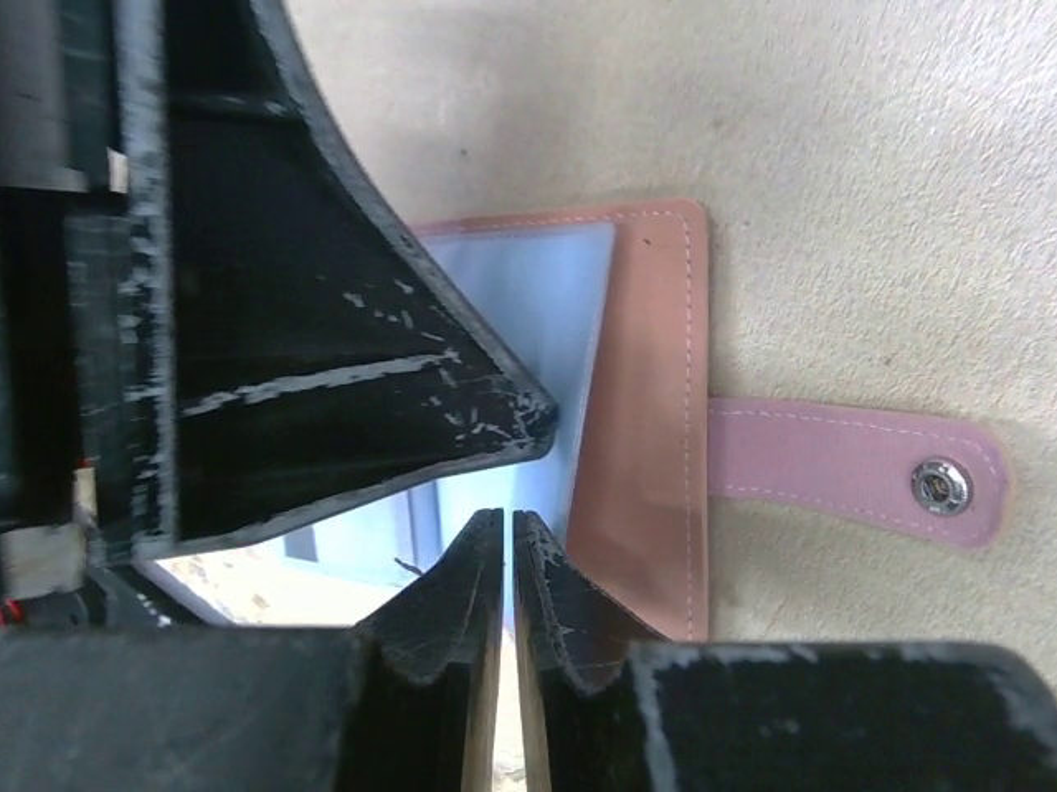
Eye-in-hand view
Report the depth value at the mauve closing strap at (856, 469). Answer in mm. 141 mm
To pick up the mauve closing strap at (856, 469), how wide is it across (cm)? 2.2 cm
